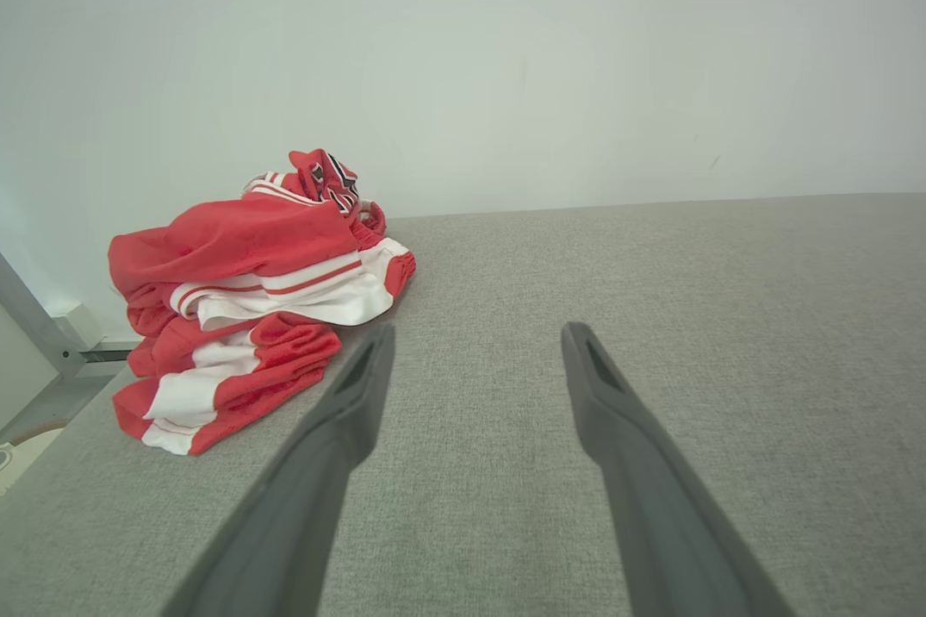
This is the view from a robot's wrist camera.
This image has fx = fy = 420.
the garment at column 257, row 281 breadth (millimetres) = 141
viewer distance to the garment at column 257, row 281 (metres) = 0.260
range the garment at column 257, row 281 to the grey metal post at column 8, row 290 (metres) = 0.801
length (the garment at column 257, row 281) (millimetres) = 248
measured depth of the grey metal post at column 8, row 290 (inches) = 27.0
